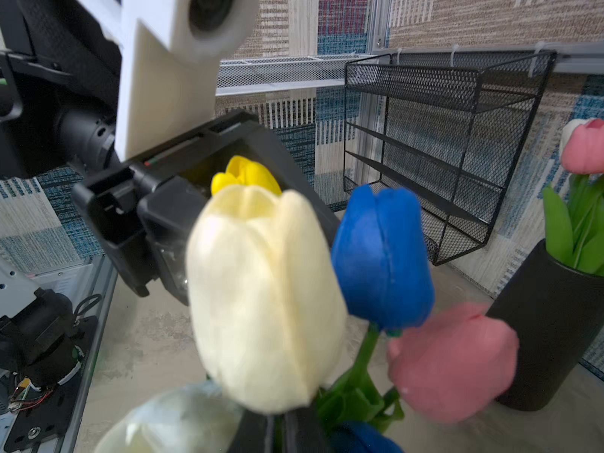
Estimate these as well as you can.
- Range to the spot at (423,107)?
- 59.4 centimeters.
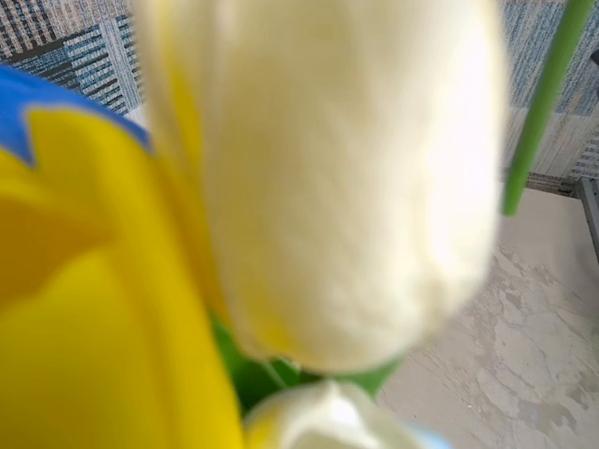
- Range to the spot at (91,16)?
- 46.6 centimeters.
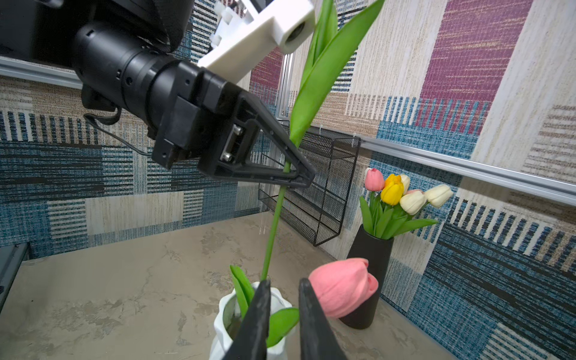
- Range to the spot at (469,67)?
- 42.2 centimeters.
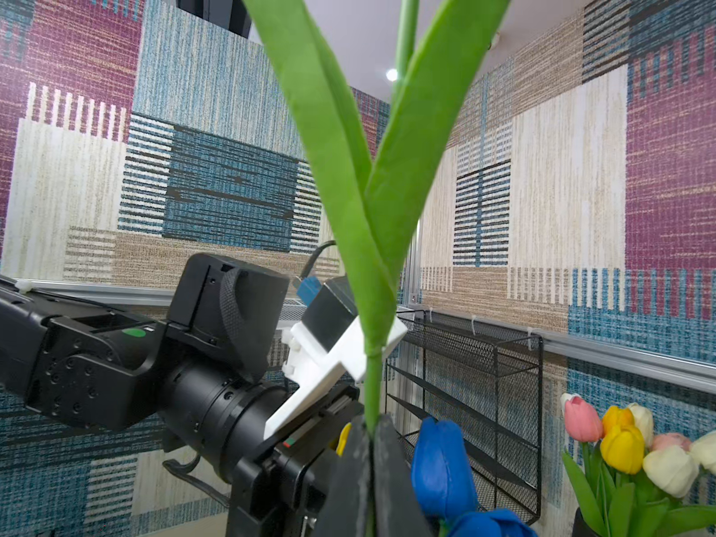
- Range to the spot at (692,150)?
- 38.6 centimeters.
